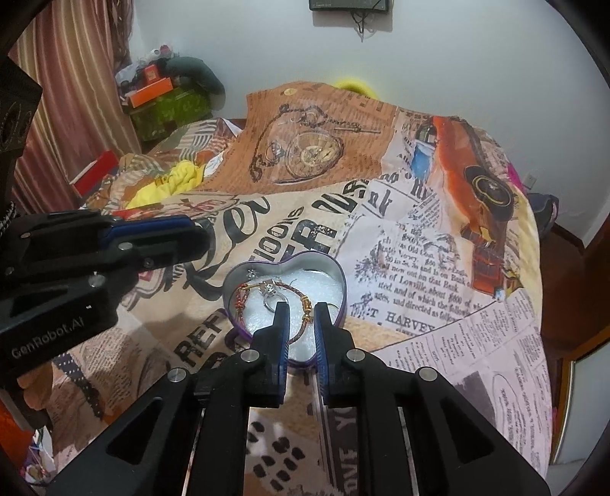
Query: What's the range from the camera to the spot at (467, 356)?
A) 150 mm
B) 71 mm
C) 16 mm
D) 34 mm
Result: A) 150 mm
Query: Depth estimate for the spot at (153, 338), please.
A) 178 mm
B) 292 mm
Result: A) 178 mm
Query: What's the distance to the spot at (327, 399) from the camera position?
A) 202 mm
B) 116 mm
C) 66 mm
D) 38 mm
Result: C) 66 mm
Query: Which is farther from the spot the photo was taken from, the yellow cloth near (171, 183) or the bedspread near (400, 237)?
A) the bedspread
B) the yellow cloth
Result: B) the yellow cloth
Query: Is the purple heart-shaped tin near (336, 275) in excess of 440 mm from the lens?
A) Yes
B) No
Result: B) No
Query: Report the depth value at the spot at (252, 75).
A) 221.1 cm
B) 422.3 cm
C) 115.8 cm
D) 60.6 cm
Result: C) 115.8 cm
